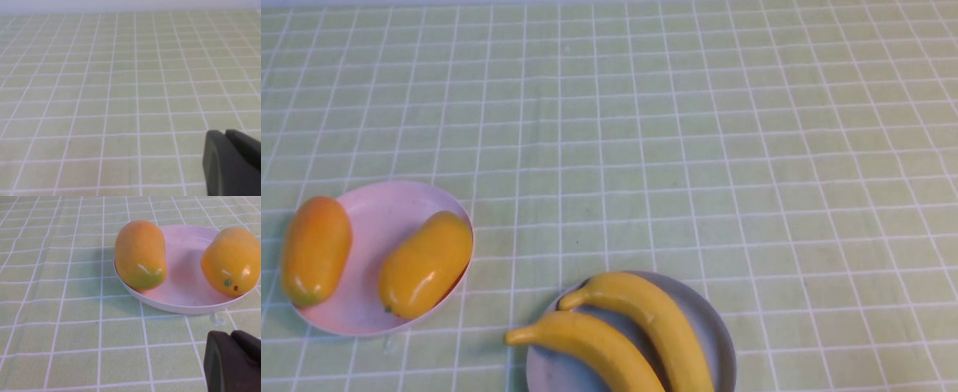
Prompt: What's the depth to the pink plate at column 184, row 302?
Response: 30.7 cm.

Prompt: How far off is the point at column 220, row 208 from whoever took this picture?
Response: 50.2 cm.

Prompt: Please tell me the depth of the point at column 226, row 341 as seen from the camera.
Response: 9.9 cm.

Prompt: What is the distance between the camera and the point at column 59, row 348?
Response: 26.3 cm.

